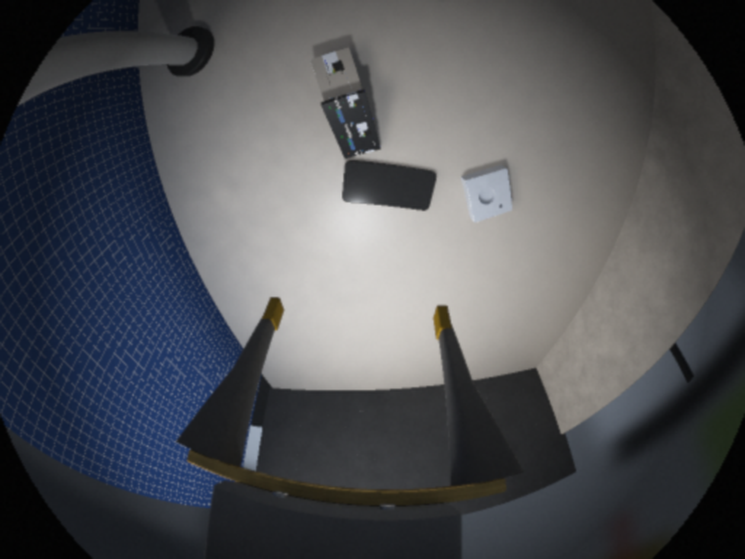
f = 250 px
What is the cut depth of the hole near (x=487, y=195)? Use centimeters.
1.0
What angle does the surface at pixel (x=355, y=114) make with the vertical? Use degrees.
61
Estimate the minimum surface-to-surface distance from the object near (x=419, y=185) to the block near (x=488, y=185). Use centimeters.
4.4
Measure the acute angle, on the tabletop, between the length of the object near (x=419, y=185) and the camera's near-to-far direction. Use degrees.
81
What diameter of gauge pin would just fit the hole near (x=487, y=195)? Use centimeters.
3.2
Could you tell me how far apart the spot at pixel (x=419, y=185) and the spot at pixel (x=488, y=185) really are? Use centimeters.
11.5
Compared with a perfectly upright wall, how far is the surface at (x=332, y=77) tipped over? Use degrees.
90
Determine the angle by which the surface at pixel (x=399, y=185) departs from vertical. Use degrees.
90
